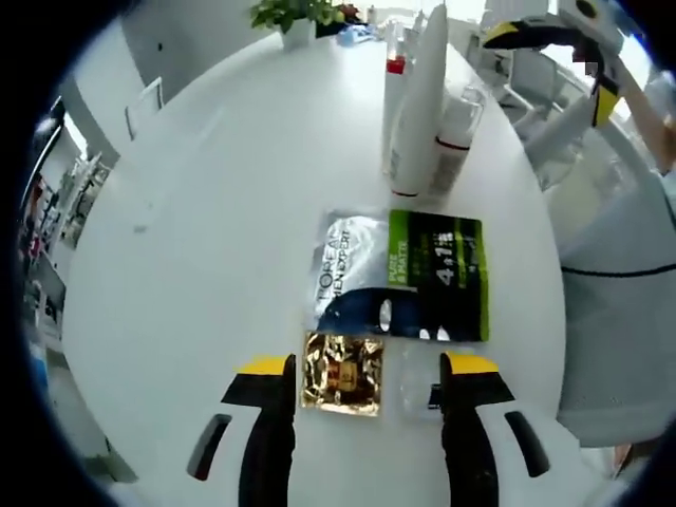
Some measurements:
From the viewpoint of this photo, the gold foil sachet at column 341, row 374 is 15.9 centimeters away.
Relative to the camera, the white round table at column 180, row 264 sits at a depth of 20.0 centimeters.
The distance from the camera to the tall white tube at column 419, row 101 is 9.6 centimeters.
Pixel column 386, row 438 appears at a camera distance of 13.6 centimeters.
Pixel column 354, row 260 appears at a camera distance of 19.2 centimeters.
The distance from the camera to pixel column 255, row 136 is 27.4 centimeters.
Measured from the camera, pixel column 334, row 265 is 19.2 centimeters away.
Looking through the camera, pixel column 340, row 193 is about 22.2 centimeters away.
